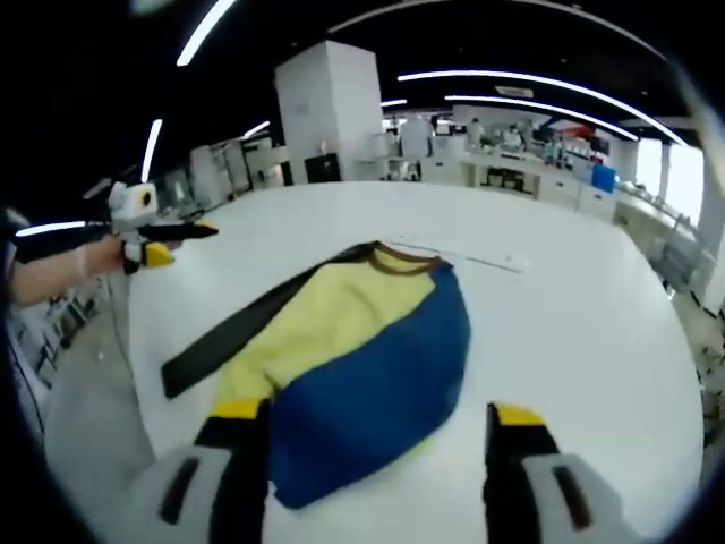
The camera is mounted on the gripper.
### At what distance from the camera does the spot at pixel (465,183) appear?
Estimated at 86.6 inches.

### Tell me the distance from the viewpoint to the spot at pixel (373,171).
It's about 112.3 inches away.

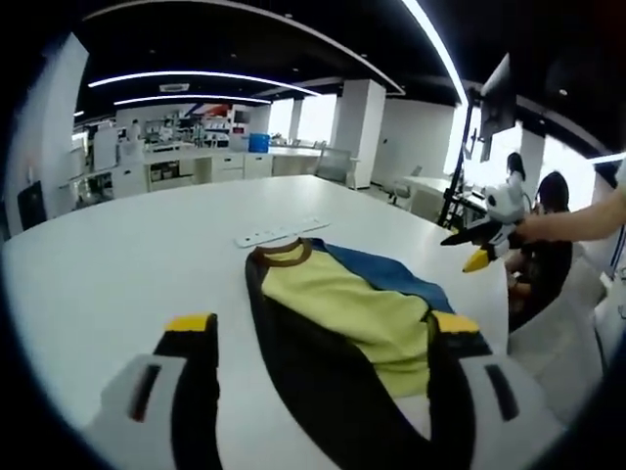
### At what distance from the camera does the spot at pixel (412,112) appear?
Estimated at 164.1 inches.

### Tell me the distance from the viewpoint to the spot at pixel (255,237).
It's about 19.4 inches away.

